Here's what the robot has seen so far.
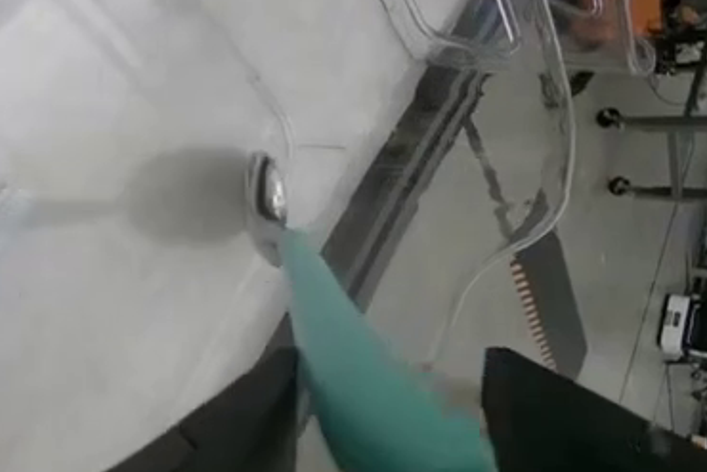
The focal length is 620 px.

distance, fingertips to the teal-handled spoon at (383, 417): 1.3 centimeters
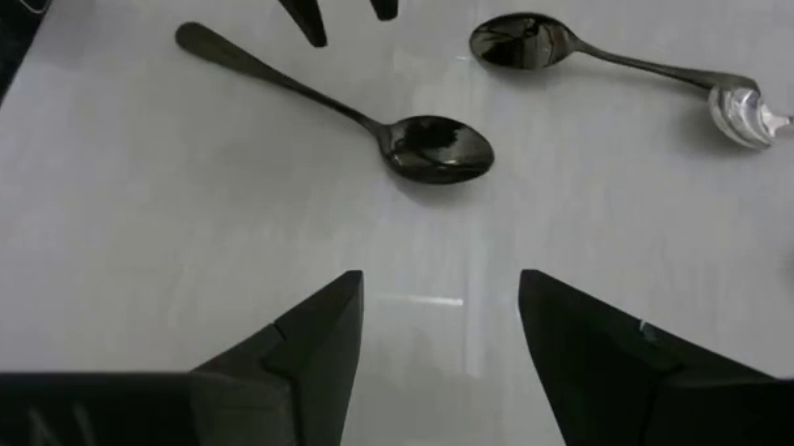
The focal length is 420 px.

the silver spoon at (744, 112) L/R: Right
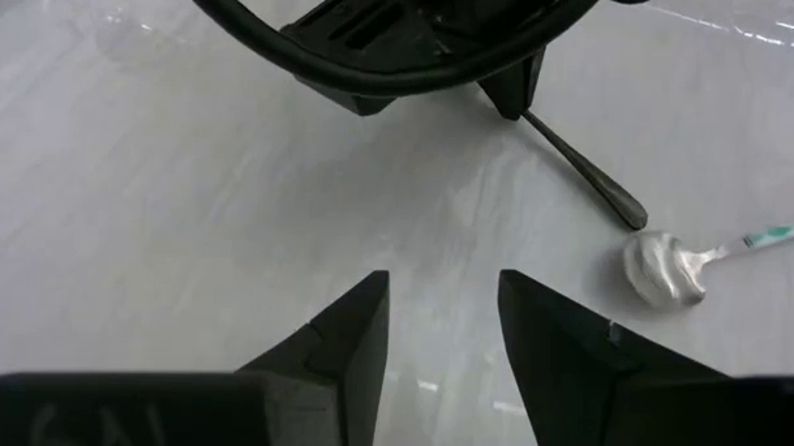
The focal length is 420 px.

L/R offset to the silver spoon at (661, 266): Right 10.4 centimeters
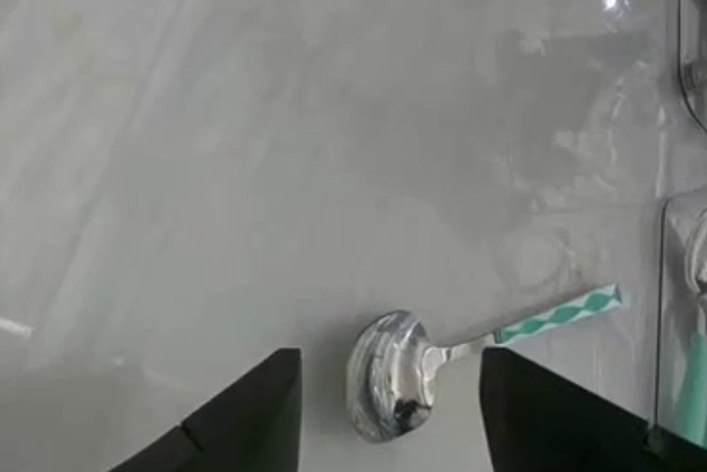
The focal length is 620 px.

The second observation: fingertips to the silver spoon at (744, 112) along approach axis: 12.7 centimeters
